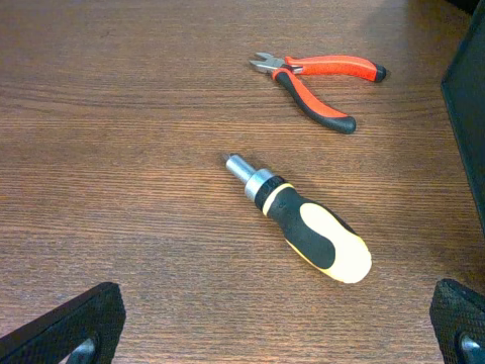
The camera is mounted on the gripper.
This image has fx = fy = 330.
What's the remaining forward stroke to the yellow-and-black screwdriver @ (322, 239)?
71 mm
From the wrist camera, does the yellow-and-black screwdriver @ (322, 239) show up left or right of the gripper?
Right
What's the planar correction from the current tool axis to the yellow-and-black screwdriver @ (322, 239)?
Right: 23 mm, down: 30 mm
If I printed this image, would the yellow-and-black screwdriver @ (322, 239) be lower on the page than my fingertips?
No
